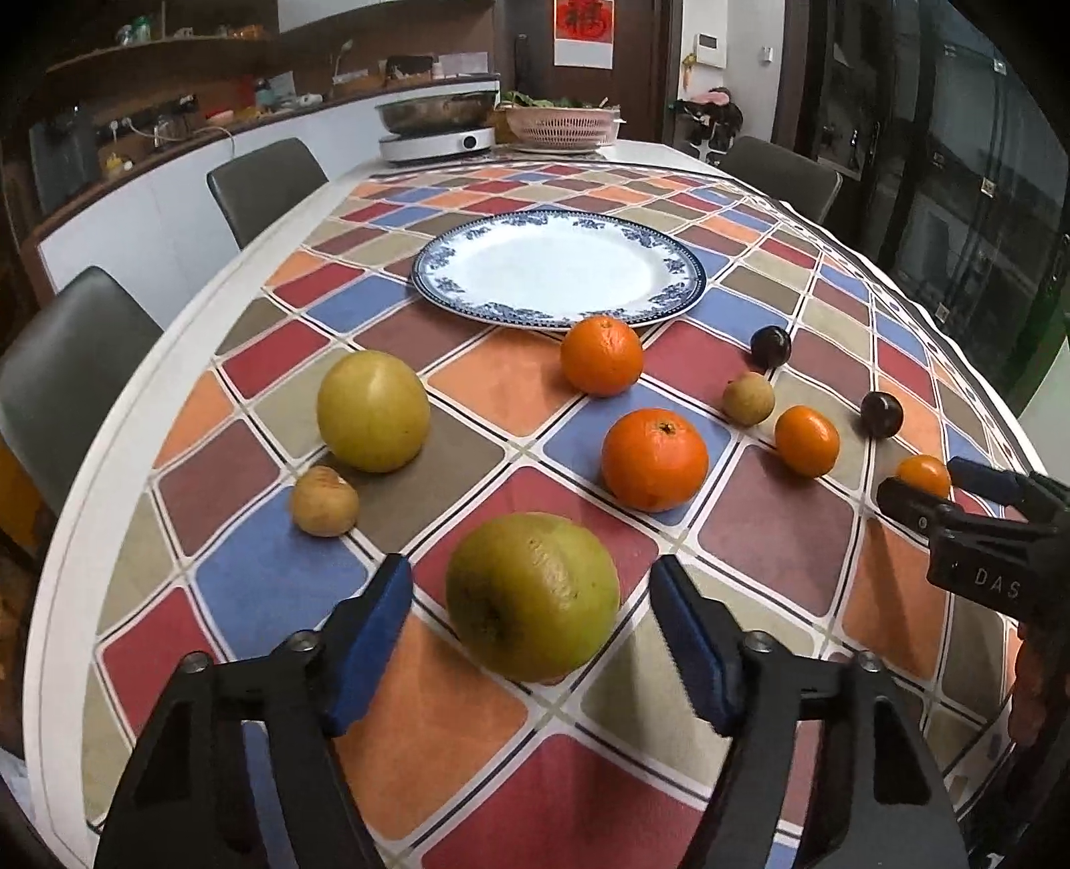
If the camera may only move in a straight line, which of the green pear seen at <531, 595> or the yellow pear seen at <372, 412> is the shorter trip to bump?
A) the yellow pear
B) the green pear
Answer: B
If this photo were cropped to just its right half, would most of the yellow pear seen at <372, 412> survive the crop?
A) no
B) yes
Answer: A
